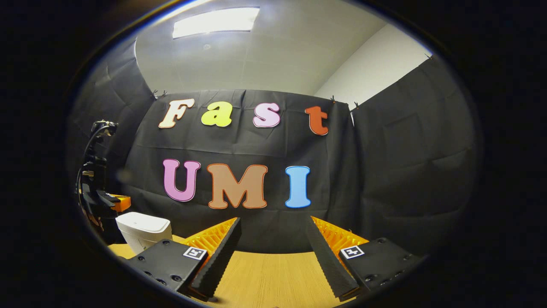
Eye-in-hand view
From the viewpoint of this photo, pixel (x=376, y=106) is 934 millimetres away.
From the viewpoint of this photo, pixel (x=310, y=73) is 2049 millimetres away.
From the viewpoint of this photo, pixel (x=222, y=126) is 898 millimetres away.
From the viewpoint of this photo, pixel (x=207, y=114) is 921 millimetres away.
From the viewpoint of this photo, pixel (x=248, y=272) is 513 millimetres away.
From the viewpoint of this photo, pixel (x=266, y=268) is 573 millimetres away.
